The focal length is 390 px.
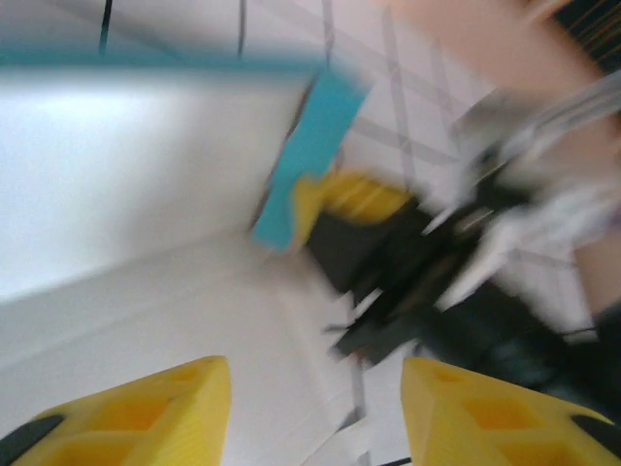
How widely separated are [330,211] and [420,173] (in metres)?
0.263

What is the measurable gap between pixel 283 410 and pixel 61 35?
271mm

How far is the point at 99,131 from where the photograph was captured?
14.0 centimetres

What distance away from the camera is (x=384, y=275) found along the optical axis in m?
0.194

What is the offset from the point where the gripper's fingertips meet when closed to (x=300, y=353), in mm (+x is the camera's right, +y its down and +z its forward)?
(-7, 48, 174)

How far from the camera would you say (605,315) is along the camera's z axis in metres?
0.159

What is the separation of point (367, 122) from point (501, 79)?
367mm

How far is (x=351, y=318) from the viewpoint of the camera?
0.304m

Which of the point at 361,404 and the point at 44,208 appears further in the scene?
the point at 361,404

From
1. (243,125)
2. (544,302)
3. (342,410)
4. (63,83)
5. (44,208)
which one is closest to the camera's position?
(63,83)

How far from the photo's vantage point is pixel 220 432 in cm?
8.7

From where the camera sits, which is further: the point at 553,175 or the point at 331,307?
the point at 331,307

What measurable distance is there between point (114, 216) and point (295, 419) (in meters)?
0.169

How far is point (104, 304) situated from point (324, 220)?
12.6cm

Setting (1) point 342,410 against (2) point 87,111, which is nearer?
(2) point 87,111

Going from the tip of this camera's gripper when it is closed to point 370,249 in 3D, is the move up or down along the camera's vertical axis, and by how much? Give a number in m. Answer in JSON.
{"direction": "up", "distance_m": 0.027}

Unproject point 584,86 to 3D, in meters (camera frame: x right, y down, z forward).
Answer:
(0.468, -0.251, 0.644)

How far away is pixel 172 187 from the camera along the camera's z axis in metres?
0.191

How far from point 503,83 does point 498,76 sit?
0.023m

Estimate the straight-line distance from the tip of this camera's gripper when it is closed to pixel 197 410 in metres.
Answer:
0.032

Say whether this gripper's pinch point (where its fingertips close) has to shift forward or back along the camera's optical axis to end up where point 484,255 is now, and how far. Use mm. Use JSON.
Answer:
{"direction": "forward", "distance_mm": 64}

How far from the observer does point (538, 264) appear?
21.11 inches

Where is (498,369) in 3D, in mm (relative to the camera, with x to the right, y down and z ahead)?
(85, 60, 171)

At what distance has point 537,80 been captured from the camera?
62.3 centimetres

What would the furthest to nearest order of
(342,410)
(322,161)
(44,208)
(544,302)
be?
(544,302)
(342,410)
(322,161)
(44,208)

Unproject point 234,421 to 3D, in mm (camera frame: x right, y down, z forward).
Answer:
(-44, 111, 227)

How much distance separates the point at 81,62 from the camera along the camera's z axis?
0.120 meters
